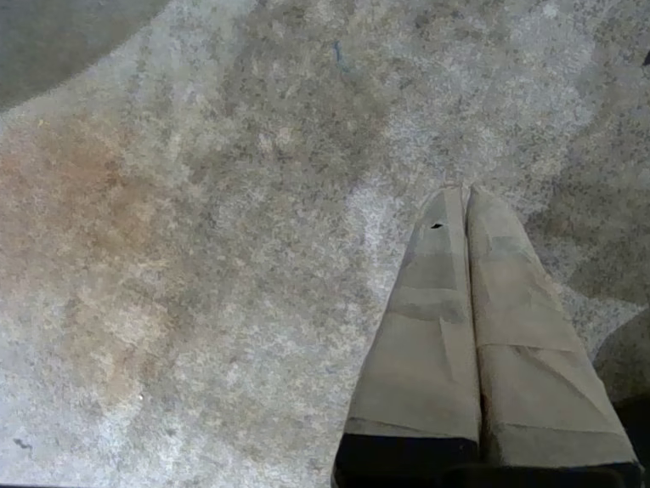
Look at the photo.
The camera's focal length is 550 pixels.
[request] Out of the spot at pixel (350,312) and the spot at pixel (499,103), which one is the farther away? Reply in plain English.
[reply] It would be the spot at pixel (350,312).
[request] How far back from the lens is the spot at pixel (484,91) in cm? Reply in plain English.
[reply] Roughly 42 centimetres.
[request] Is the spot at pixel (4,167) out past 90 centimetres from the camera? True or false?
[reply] false
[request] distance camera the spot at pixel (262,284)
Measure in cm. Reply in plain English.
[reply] Roughly 51 centimetres from the viewpoint.
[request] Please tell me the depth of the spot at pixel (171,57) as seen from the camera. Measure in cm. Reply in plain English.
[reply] I'd say 47 centimetres.
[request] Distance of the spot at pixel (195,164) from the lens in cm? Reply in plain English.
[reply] Around 49 centimetres.
